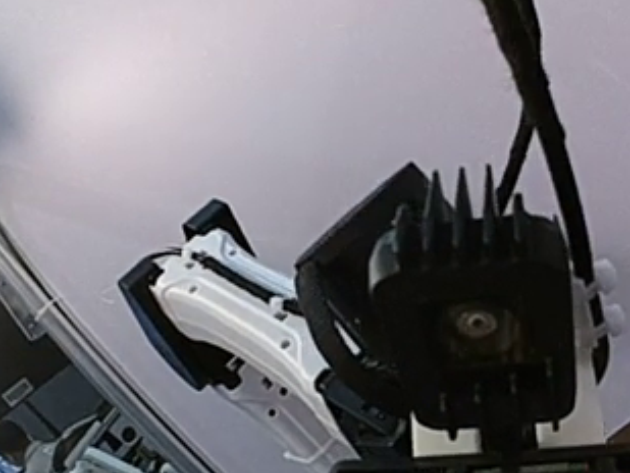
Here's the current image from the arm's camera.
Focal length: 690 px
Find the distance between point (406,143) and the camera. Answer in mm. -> 712 mm.
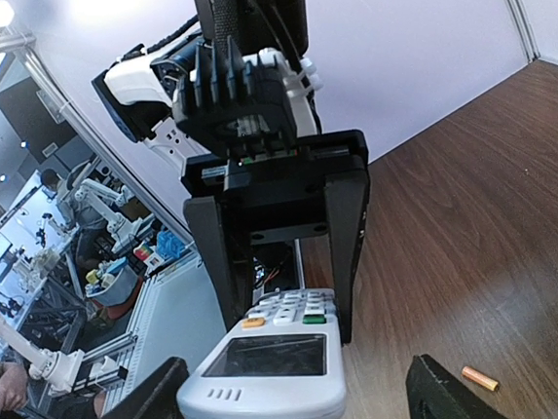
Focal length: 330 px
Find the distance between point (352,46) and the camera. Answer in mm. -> 611 mm.
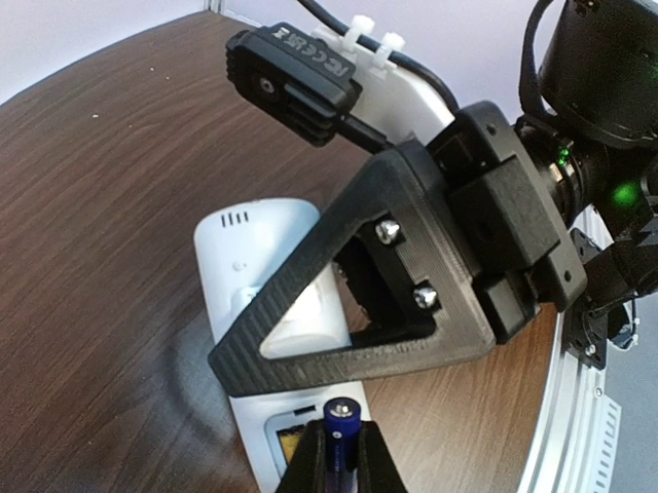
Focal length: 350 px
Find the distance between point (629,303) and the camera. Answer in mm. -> 364 mm.
